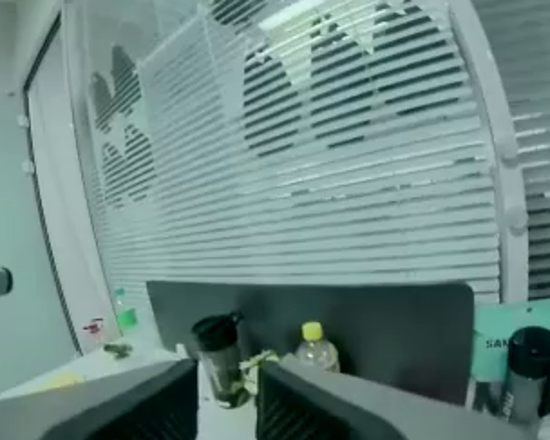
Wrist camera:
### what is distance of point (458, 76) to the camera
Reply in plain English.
Point (458, 76) lies at roughly 36.6 cm from the camera.

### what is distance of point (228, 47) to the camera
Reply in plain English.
Point (228, 47) lies at roughly 56.6 cm from the camera.

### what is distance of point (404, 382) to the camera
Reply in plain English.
Point (404, 382) lies at roughly 41.3 cm from the camera.

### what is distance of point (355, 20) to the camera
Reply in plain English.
Point (355, 20) lies at roughly 42.9 cm from the camera.

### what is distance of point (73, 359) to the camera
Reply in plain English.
Point (73, 359) lies at roughly 143.3 cm from the camera.

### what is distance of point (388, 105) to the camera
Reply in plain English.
Point (388, 105) lies at roughly 43.5 cm from the camera.

